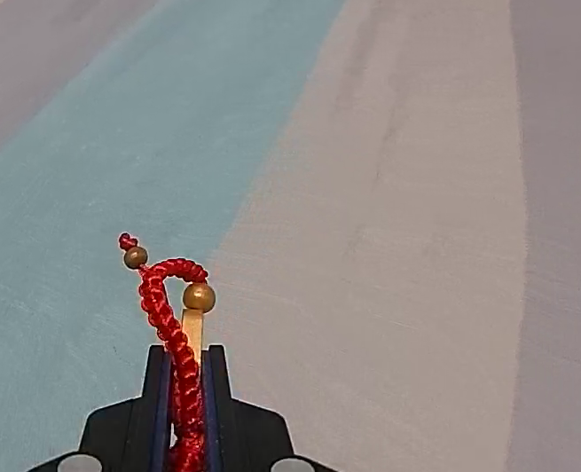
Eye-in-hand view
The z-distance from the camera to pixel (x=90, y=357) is 0.21 metres.
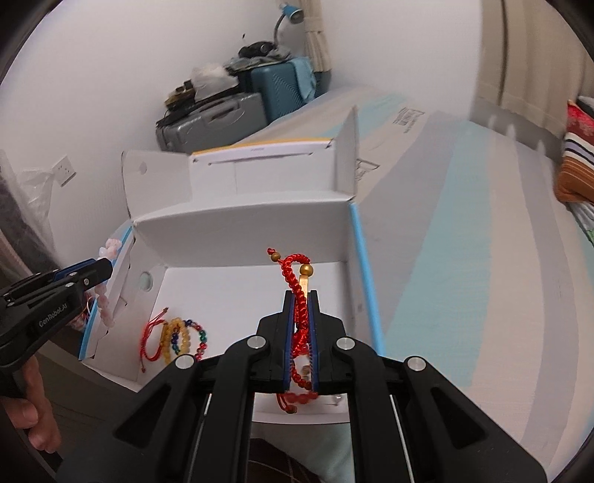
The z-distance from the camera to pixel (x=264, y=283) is 0.34 metres.
